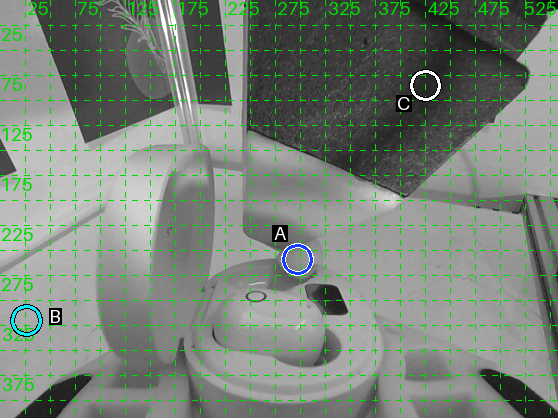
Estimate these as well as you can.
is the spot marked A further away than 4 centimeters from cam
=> Yes
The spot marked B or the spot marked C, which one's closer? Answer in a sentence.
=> Pretty sure it's the spot marked C.
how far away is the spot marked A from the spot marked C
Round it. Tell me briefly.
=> Roughly 5 centimeters.
